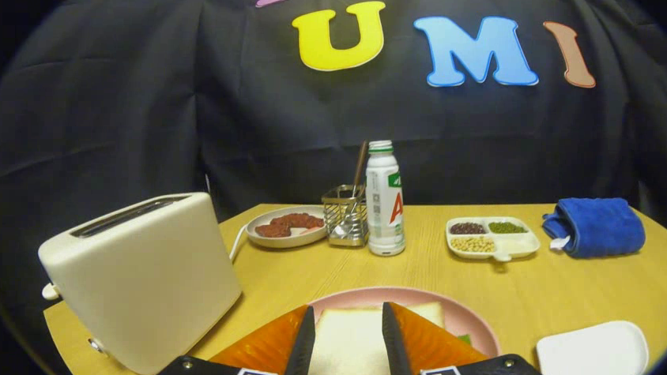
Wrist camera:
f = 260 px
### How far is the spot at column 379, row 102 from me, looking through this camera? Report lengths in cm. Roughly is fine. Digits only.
70

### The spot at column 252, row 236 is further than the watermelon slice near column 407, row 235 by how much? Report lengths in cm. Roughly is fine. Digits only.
not in this picture

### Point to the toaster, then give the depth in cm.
column 145, row 278, 17 cm

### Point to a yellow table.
column 549, row 283

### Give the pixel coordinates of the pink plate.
column 481, row 331

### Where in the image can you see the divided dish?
column 494, row 238

